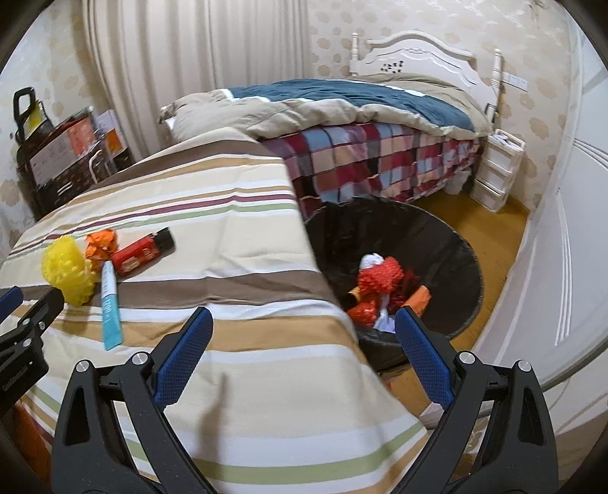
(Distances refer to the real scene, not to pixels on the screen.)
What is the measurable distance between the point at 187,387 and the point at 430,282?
0.353 m

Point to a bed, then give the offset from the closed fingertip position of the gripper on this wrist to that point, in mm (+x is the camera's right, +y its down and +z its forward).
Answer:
(361, 114), offset (160, -405, 446)

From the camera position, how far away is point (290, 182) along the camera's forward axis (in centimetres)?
29.8

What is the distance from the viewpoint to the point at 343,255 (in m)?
0.421

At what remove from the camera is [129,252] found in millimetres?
178

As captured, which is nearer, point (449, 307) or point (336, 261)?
point (449, 307)

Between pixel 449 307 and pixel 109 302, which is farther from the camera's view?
pixel 449 307

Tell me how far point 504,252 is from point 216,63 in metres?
2.488

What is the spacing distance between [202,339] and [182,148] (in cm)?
37.0

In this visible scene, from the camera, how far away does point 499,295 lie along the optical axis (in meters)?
0.825

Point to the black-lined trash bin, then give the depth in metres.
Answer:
(448, 243), 0.325 metres

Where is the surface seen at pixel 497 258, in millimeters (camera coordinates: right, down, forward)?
(1097, 73, 996)

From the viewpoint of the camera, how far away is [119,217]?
260 mm

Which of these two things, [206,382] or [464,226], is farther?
[464,226]

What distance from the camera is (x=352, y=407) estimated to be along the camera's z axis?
0.109 meters

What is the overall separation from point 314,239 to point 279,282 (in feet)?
0.662

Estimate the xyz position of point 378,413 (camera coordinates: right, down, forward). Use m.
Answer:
(0.047, 0.107, 0.115)

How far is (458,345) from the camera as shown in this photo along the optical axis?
2.280 ft

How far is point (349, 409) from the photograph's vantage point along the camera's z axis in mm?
108
